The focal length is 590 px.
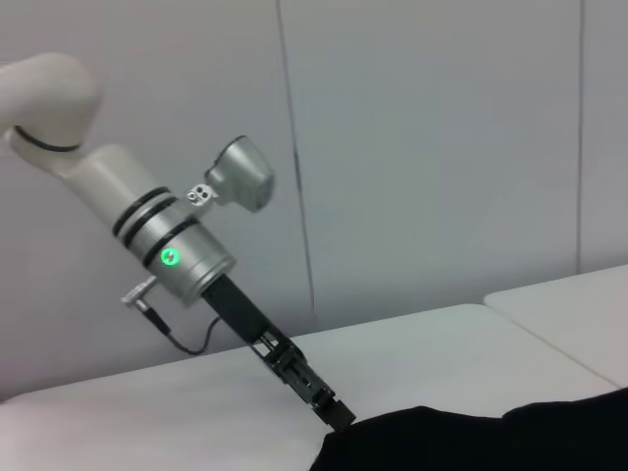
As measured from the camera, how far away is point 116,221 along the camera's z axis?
44.6cm

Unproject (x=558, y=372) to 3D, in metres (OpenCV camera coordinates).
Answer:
(0.239, 0.135, 0.601)

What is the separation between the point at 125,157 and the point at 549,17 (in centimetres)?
57.6

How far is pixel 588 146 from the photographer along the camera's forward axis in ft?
2.710

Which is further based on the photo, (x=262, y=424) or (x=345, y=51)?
(x=345, y=51)

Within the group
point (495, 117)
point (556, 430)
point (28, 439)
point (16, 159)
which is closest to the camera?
point (556, 430)

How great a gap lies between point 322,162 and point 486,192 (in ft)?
0.768

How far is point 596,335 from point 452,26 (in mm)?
403

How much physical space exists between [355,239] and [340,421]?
34.3 cm

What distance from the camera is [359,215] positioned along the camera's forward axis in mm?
793

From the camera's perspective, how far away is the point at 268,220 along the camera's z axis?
2.536 ft

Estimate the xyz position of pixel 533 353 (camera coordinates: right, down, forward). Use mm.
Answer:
(230, 125, 645)

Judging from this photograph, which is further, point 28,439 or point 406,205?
point 406,205

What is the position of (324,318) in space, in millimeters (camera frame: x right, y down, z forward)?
(6, 113, 827)

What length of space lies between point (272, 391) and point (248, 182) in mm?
250

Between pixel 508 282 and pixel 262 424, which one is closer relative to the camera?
pixel 262 424

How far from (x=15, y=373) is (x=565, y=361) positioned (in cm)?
65.4

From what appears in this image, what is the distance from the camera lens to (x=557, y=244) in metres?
0.864

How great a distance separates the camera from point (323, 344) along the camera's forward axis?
0.719m

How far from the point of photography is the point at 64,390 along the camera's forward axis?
67.6 centimetres

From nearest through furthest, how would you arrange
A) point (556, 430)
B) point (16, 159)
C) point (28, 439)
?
point (556, 430) < point (28, 439) < point (16, 159)

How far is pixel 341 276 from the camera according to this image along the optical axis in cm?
81.5

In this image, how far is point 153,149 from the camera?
28.40 inches
